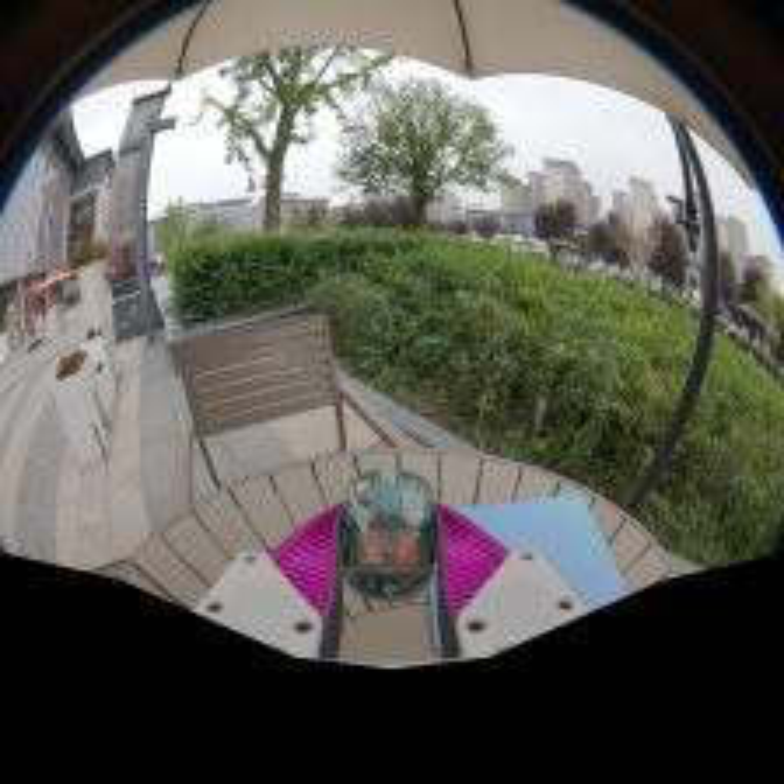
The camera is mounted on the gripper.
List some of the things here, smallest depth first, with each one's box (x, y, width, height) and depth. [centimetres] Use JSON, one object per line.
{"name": "blue folder", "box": [430, 494, 196, 157], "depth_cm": 35.0}
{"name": "brown slatted chair", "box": [175, 312, 245, 196], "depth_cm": 82.3}
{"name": "green tree", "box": [158, 196, 28, 63], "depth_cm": 344.4}
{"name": "green tree", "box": [584, 220, 46, 50], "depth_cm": 386.8}
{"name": "green tree", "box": [192, 217, 42, 21], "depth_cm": 391.5}
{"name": "green tree", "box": [532, 200, 46, 38], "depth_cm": 443.2}
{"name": "green tree", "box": [472, 214, 28, 28], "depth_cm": 552.0}

